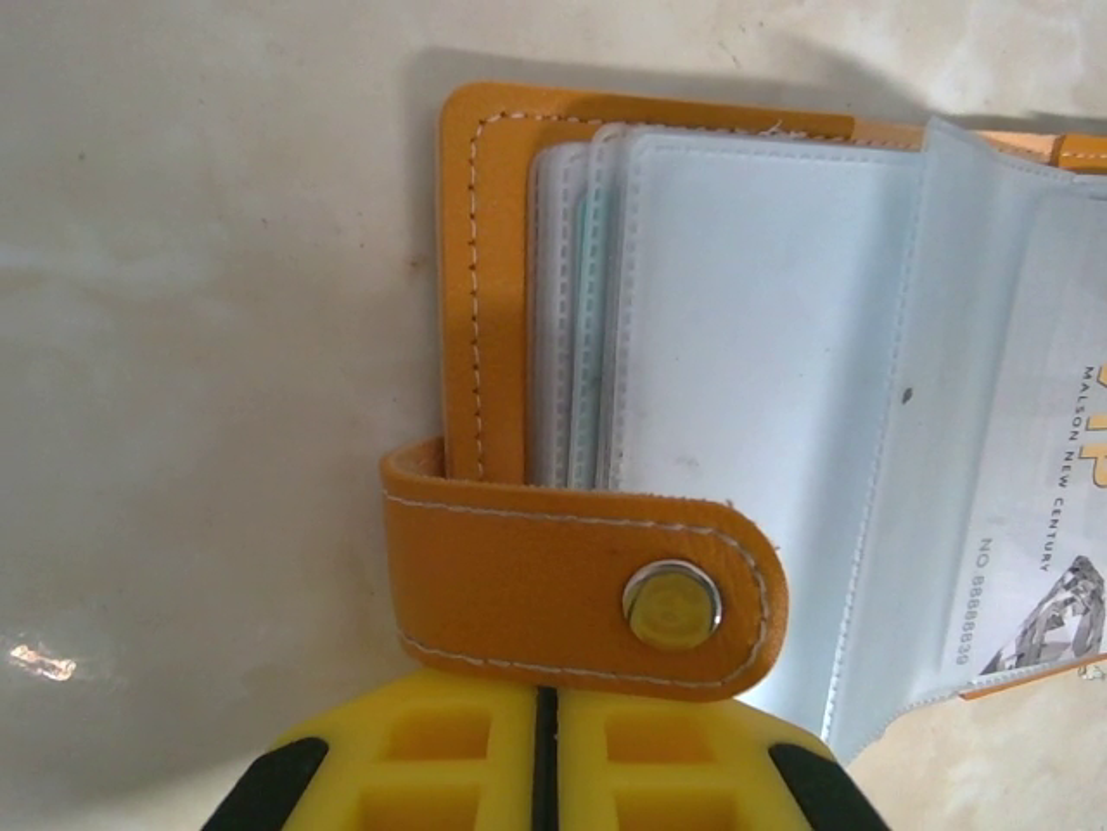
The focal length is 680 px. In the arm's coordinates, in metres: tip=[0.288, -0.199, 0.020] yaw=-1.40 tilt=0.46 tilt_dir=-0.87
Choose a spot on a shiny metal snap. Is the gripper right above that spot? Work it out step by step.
Shiny metal snap: at (670, 598)
Spot straight below the gripper: (526, 640)
Gap right in the picture ≈ 0.002 m
Gap up in the picture ≈ 0.022 m
Picture right, in the arm's axes = (cos(yaw), sin(yaw)) = (cos(-1.40), sin(-1.40)) = (0.170, -0.985)
Picture up, in the arm's axes = (-sin(yaw), cos(yaw)) = (0.985, 0.170)
Move = gap right * picture right + gap up * picture up = 0.002 * (0.170, -0.985) + 0.022 * (0.985, 0.170) = (0.022, 0.002) m
New position = tip + move = (0.288, -0.199) + (0.022, 0.002) = (0.310, -0.197) m
Length of the move = sqrt(0.022^2 + 0.002^2) = 0.022 m
Lined up (within 0.02 m)? 0.022 >= 0.02, so no
